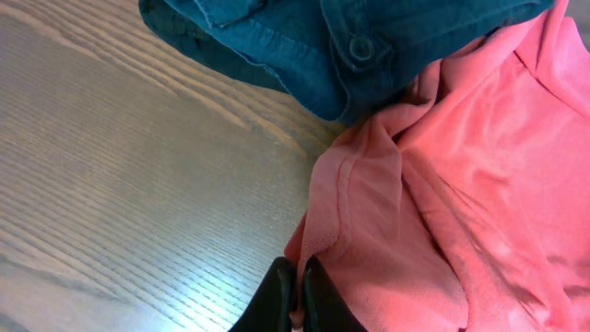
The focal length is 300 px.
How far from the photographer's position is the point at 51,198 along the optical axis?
263mm

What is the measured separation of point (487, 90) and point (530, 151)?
2.73 inches

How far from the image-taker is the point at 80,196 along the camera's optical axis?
0.870 feet

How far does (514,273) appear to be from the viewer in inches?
9.73

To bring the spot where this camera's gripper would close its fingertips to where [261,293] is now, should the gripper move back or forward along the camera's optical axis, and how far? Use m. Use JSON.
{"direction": "back", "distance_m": 0.027}

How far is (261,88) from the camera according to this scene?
28.9 centimetres

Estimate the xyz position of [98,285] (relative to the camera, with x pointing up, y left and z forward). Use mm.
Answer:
(-103, 172, 256)

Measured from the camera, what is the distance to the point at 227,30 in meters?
0.200

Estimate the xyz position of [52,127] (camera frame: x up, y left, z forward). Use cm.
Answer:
(3.5, 22.6, 27.2)

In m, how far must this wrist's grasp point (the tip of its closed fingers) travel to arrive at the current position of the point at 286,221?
0.179

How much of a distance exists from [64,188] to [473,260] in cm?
35.7

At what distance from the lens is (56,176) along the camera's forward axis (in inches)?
10.48

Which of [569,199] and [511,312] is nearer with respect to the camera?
[511,312]

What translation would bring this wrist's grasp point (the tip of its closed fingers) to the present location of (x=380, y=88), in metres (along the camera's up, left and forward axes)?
(0.083, -0.054, 0.096)

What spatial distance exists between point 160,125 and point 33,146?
0.375ft

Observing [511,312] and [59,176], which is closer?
[511,312]

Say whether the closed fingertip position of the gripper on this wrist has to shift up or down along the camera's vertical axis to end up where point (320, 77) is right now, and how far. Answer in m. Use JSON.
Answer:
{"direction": "up", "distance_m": 0.093}

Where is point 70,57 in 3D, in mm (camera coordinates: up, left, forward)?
(104, 217, 283)

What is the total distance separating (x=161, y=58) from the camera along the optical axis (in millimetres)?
288

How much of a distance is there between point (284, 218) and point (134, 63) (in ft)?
0.677

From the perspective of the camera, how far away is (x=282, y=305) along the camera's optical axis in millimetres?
66

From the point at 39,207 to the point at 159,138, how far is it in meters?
0.119

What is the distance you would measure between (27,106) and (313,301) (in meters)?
0.339

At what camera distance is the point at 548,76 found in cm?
26.8

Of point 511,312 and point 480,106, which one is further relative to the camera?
point 480,106
